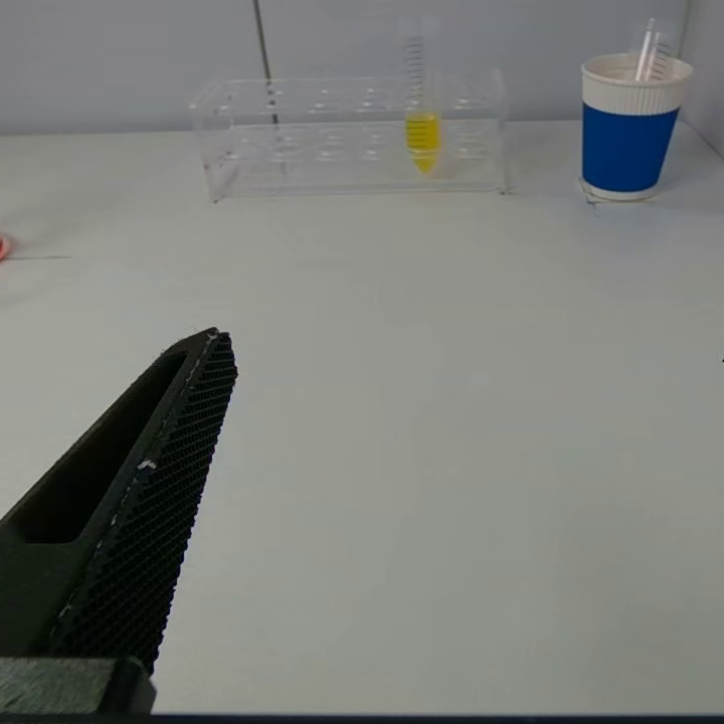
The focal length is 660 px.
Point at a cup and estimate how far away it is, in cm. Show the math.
Pixel: (628, 107)
Edges: (637, 80), (637, 199)
Size in pixels = 199 - 80 = 119 px
Physical size ≈ 8.7 cm
Depth = focal length · physical size / size in pixels = 660 · 8.7 / 119 = 48.3 cm
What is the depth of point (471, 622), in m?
0.227
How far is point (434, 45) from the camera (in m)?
0.631
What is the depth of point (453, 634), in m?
0.223
